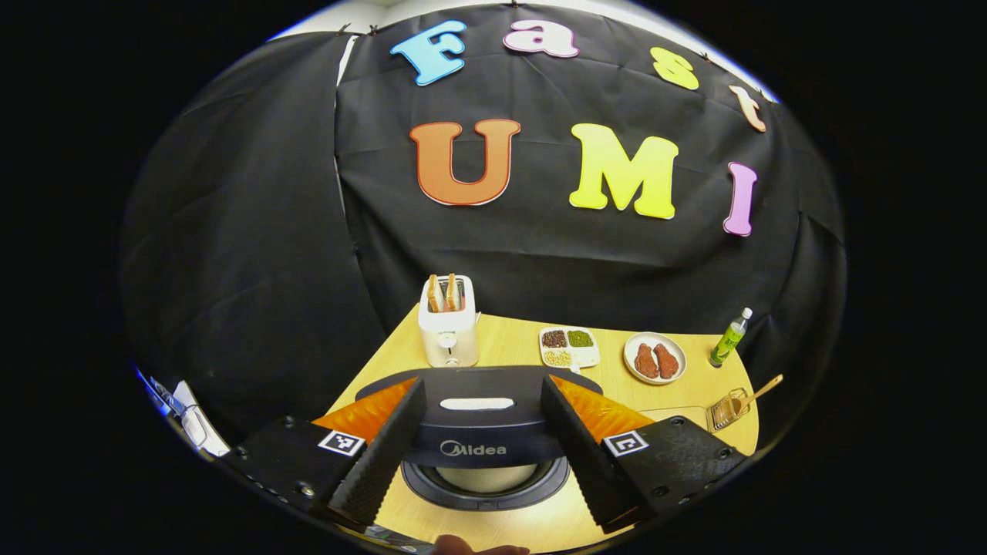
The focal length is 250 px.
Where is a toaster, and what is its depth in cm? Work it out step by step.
Location: (448, 324)
Endpoints: (418, 322), (476, 319)
Size in the image = sqrt((476 - 418)**2 + (322 - 319)**2) = 58 px
True size ~ 11.3 cm
Distance from the camera = focal length * true size / size in the image = 250 * 11.3 / 58 = 48.7 cm
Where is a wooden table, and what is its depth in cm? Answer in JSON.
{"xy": [517, 339], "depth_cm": 63.1}
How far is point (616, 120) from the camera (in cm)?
48.7
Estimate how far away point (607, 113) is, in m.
0.482
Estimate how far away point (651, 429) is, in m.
0.064
